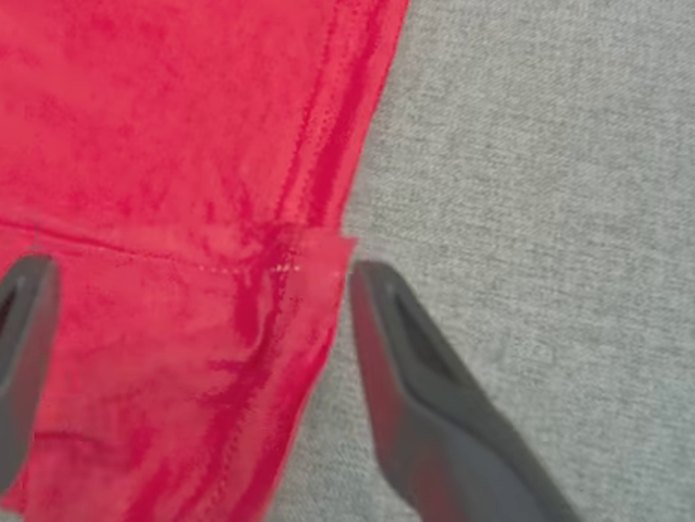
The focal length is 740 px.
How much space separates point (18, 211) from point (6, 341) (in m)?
0.091

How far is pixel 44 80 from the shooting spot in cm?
17.1

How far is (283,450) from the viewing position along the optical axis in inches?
5.83

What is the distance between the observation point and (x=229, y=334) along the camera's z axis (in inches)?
5.98

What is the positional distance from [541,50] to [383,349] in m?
0.123

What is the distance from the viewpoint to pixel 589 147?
0.184 metres

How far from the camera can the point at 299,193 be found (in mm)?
168

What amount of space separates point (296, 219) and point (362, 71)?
0.040 m

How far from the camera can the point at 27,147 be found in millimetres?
166

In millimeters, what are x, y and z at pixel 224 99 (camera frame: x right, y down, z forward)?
(-29, -39, 174)

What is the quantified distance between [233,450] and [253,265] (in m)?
0.039

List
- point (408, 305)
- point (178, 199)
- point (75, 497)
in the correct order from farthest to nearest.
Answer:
point (178, 199), point (75, 497), point (408, 305)

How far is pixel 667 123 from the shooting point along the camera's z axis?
188mm

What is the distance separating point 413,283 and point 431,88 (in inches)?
1.92

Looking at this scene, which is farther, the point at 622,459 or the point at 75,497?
the point at 622,459

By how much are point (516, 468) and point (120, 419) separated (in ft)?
0.305

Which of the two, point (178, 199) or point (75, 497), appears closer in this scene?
point (75, 497)

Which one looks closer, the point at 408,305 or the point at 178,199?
the point at 408,305

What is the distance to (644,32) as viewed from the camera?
7.65 inches

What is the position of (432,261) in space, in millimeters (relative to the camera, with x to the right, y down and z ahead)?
(18, 0, 173)

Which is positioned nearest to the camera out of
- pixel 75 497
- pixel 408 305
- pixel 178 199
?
pixel 408 305

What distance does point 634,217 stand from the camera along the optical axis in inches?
7.10

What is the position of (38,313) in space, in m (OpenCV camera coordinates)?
(-0.039, 0.007, 0.088)
